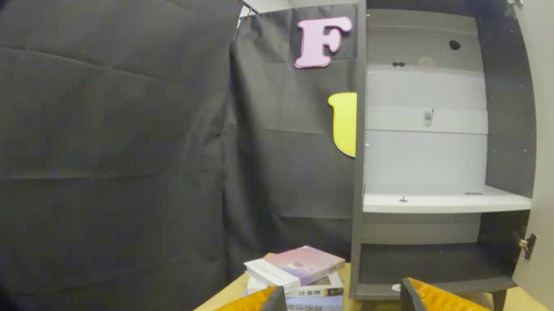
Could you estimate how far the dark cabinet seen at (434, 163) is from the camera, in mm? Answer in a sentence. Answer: Measured from the camera, the dark cabinet seen at (434, 163) is 639 millimetres away.
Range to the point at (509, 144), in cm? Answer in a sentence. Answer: In camera coordinates, the point at (509, 144) has a depth of 43.5 centimetres.
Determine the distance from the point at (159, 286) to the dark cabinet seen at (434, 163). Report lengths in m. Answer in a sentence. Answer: The actual distance between the point at (159, 286) and the dark cabinet seen at (434, 163) is close to 1.122 metres.
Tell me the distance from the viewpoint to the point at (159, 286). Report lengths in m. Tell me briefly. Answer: The point at (159, 286) is at a depth of 0.842 metres.
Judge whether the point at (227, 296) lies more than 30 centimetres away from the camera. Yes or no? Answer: yes
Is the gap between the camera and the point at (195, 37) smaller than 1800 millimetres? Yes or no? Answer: yes
